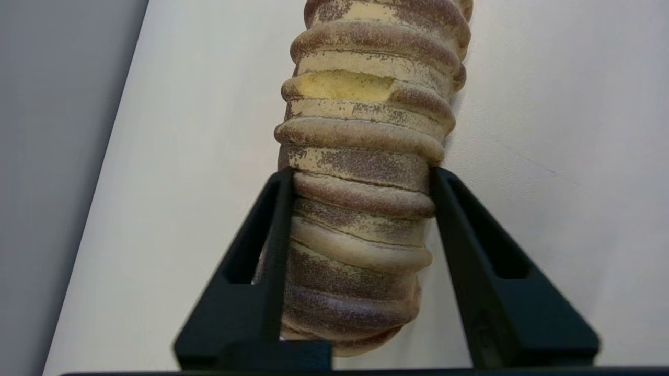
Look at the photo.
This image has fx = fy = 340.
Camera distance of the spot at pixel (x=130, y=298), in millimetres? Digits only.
190
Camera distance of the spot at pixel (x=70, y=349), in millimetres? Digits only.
201
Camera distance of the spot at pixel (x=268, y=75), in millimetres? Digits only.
170
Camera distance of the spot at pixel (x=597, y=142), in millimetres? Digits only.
129
